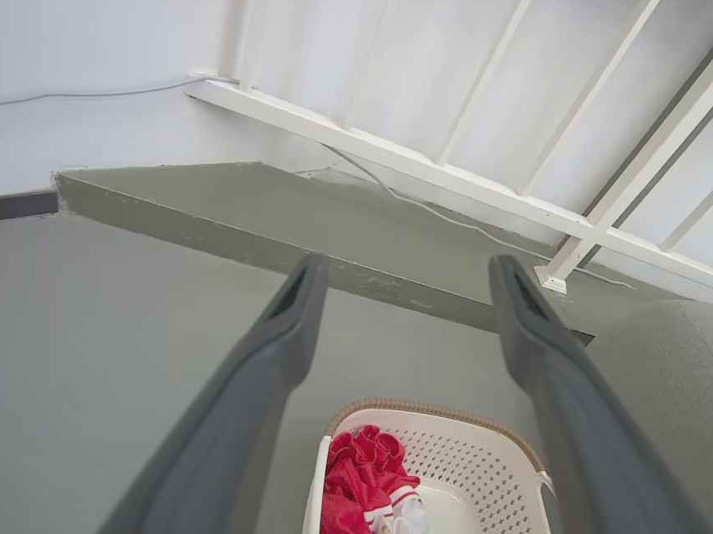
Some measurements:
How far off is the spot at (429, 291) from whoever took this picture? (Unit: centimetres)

80.8 cm.

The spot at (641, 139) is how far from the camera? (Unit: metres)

0.939 m.

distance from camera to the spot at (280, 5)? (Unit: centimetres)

69.1 cm.

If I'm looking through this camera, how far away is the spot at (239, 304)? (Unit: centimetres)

71.7 cm.

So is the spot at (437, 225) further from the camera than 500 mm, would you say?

Yes.

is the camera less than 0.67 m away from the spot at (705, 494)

Yes.

